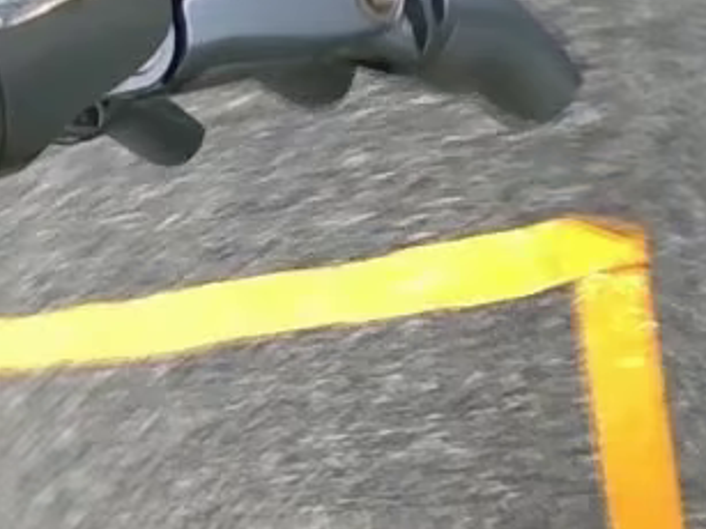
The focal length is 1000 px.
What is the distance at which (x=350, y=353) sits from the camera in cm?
31.8

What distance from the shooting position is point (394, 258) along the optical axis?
31.6 cm

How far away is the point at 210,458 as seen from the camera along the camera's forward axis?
32.8 centimetres

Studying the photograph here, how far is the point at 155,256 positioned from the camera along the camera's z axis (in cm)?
33.5

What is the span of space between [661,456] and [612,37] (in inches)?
4.93

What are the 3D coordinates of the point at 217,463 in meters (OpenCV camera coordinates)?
(-0.045, 0.066, 0.328)

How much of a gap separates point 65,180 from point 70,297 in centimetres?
4.0

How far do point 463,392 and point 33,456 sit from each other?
0.502 feet

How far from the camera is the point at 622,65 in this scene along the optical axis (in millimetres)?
301

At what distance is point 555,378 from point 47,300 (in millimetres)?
174

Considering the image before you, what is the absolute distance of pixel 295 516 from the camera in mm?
321

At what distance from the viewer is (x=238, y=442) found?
326 mm

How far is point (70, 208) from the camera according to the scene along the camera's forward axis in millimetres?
343

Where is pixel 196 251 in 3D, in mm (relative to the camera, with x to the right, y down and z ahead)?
(-52, -4, 331)

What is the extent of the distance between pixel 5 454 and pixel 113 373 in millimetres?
52

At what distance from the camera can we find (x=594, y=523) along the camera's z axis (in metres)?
0.30

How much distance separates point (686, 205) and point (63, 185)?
20.3 cm

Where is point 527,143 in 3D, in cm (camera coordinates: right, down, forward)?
(5.3, -3.6, 30.7)
